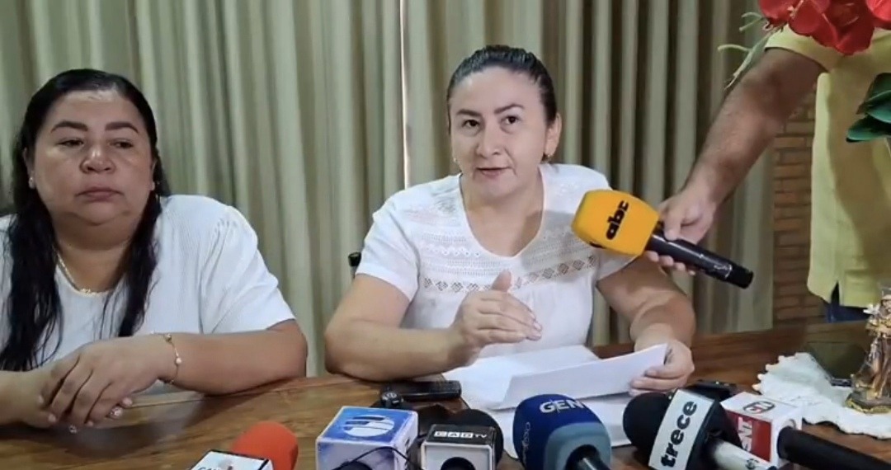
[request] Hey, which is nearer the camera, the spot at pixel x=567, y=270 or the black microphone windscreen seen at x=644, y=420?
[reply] black microphone windscreen seen at x=644, y=420
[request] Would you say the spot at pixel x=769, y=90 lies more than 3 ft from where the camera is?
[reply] yes
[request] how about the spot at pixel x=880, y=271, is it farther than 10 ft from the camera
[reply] no
